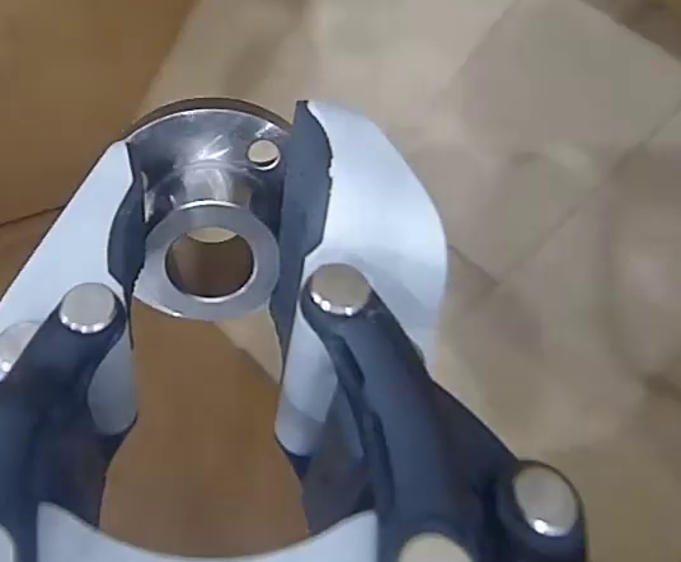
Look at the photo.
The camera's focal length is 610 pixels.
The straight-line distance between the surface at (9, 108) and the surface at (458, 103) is 0.17 m.
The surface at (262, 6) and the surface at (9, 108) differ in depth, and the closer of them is the surface at (9, 108).
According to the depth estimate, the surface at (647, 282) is 0.23 m from the camera.
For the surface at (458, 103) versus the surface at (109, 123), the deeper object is the surface at (109, 123).
